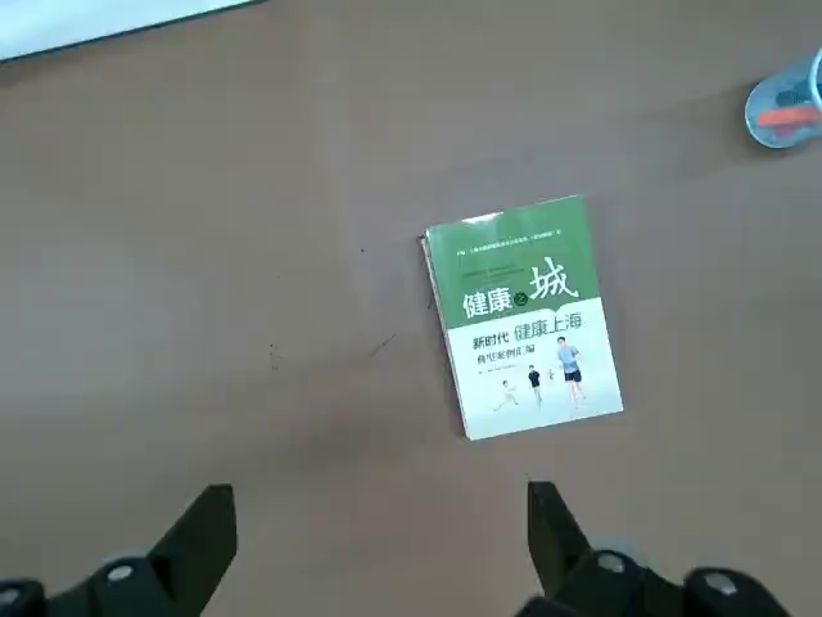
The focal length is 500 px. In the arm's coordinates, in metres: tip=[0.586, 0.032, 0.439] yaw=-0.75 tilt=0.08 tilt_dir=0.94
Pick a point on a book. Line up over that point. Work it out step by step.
Book: pixel (511, 273)
Spot straight below the gripper: (410, 342)
Gap right in the image ≈ 0.111 m
Gap up in the image ≈ 0.079 m
Image right, in the arm's axes = (cos(yaw), sin(yaw)) = (cos(-0.75), sin(-0.75)) = (0.732, -0.682)
Image up, in the arm's axes = (-sin(yaw), cos(yaw)) = (0.682, 0.732)
Move = gap right × image right + gap up × image up = 0.111 × (0.732, -0.682) + 0.079 × (0.682, 0.732) = (0.135, -0.018) m
New position = tip + move = (0.586, 0.032) + (0.135, -0.018) = (0.721, 0.014) m
Length of the move = √(0.135² + (-0.018)²) = 0.136 m
Lined up before moving (within 0.02 m)? 0.136 ≥ 0.02, so no
